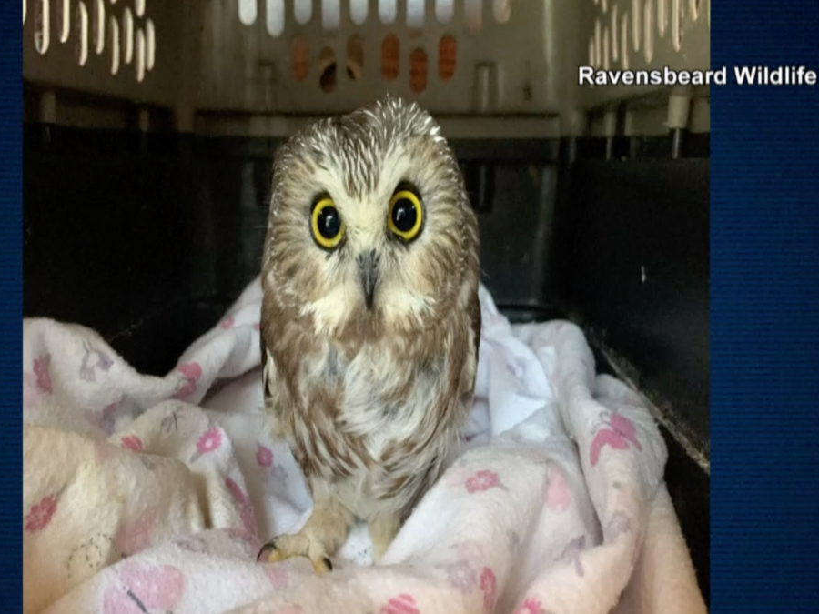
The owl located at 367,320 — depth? 506mm
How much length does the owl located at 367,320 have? 190mm
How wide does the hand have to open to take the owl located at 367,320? 87mm
